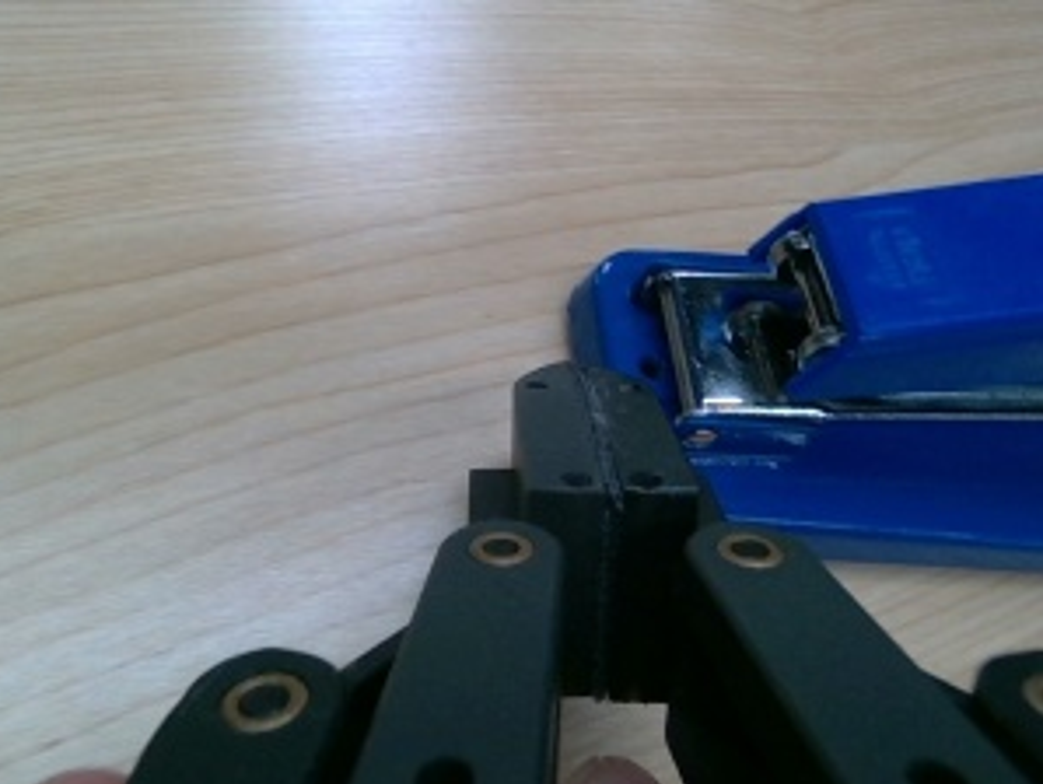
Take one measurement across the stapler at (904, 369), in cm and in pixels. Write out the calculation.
Real size ≈ 5.1 cm
Endpoints: (904, 194), (904, 558)
Size in the image = 558 - 194 = 364 px
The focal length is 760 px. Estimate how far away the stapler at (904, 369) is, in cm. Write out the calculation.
Depth = focal length × real size / size in the image = 760 × 5.1 / 364 = 10.6 cm
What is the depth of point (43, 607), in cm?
9.0
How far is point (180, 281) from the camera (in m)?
0.117
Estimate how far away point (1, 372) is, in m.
0.104
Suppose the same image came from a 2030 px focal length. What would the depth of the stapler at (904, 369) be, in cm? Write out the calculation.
Depth = focal length × real size / size in the image = 2030 × 5.1 / 364 = 28.4 cm
